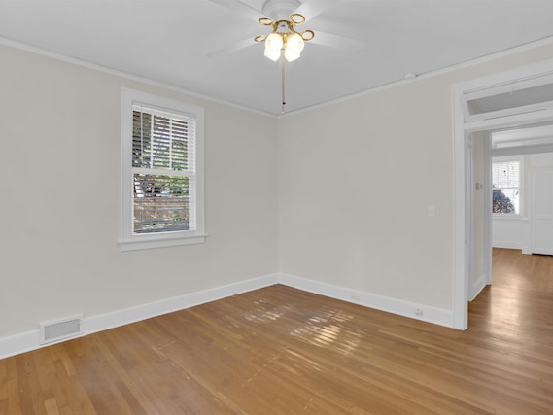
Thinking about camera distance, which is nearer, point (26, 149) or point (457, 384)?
point (457, 384)

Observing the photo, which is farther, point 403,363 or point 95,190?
point 95,190

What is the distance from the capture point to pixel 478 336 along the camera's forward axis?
2.92 meters

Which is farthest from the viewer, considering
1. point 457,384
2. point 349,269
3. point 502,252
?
point 502,252

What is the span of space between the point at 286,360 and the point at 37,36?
3.42 metres

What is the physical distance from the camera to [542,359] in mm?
2501

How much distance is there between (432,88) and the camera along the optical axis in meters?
3.23

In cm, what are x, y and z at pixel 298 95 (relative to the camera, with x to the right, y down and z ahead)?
(29, -145, 388)

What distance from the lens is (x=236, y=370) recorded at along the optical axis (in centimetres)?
233

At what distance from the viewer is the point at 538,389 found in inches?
83.1

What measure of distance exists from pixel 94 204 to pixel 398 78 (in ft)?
11.6

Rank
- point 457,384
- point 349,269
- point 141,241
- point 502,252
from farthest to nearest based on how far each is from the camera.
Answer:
point 502,252
point 349,269
point 141,241
point 457,384

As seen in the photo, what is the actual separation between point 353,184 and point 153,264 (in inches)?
105

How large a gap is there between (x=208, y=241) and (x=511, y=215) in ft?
26.6

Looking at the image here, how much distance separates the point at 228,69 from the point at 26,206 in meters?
2.29

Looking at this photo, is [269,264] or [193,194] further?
[269,264]

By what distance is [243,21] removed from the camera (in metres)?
2.28

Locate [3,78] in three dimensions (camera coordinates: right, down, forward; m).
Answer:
(-2.33, -1.10, 2.47)

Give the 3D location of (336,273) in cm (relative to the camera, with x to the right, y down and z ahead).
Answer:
(82, 90, 408)

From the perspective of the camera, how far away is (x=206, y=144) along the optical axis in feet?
12.7

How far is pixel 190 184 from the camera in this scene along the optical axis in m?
3.77

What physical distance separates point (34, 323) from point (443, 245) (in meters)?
4.02

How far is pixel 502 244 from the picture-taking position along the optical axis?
8.13m
